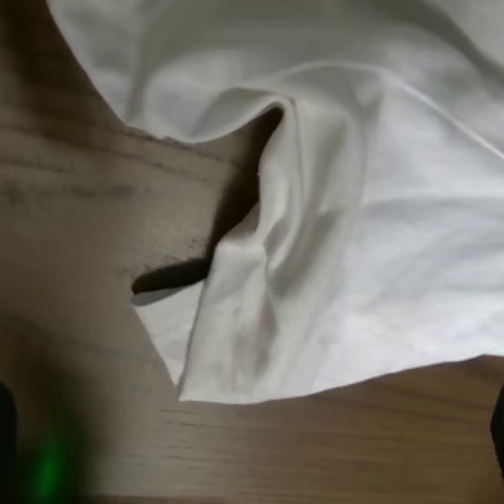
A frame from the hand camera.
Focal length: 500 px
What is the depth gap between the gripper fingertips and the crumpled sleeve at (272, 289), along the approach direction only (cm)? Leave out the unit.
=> 6.3
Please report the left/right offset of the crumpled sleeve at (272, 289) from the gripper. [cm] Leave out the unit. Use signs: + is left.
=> -0.9
